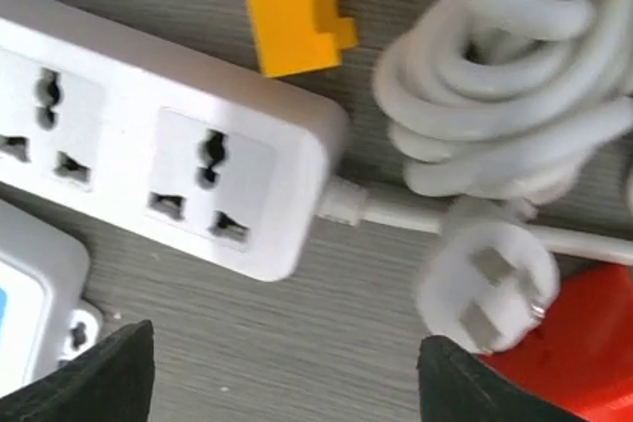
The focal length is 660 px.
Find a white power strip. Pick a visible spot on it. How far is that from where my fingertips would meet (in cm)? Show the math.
Where the fingertips would meet: at (283, 346), depth ≈ 14.9 cm
White power strip: at (116, 124), depth ≈ 18.1 cm
Ahead = object depth - fingertip depth = 18.1 - 14.9 = 3.2 cm
Right of the fingertips ≈ -4.7 cm
Down from the fingertips ≈ -5.7 cm
Distance = sqrt(ahead^2 + right^2 + down^2) = sqrt(3.2^2 + (-4.7)^2 + (-5.7)^2) = 8.1 cm
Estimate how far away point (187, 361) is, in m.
0.254
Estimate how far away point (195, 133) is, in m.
0.177
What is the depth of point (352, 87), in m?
0.192
